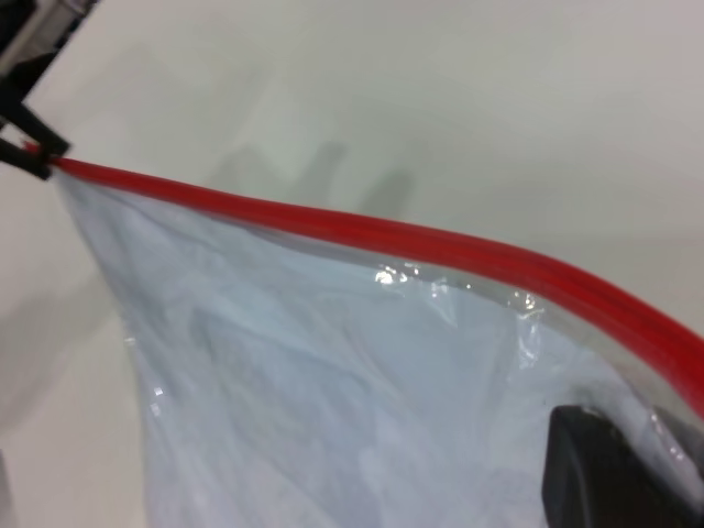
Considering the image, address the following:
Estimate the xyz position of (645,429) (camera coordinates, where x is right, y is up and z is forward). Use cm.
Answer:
(5.1, -2.7, 11.4)

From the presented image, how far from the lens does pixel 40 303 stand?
1.847ft

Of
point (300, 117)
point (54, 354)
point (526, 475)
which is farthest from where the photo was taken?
point (54, 354)

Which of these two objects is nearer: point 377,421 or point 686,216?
point 686,216

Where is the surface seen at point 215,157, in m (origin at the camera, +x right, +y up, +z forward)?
(-0.096, 0.082, 0.492)

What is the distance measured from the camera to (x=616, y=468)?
0.10 m

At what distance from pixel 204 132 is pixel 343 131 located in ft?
0.48

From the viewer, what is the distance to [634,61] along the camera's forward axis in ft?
1.03

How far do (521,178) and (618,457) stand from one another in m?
0.24

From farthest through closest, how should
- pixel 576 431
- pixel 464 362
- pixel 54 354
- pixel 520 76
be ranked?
1. pixel 54 354
2. pixel 520 76
3. pixel 464 362
4. pixel 576 431

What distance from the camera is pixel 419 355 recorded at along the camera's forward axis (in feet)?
1.06

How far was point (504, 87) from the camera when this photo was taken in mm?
354

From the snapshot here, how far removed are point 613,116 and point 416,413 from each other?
16.5 cm

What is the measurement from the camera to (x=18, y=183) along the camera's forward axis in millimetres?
682

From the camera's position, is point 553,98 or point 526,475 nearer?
point 526,475

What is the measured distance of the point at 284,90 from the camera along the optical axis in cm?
47.2

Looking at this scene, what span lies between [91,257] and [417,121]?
0.30 m

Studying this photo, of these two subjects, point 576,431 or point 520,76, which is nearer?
point 576,431

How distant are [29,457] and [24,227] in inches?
9.46

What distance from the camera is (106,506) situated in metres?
0.42

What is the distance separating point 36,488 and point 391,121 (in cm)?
34.8

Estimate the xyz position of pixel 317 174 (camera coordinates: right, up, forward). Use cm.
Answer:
(-1.8, 5.9, 41.7)

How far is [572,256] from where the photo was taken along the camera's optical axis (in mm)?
294
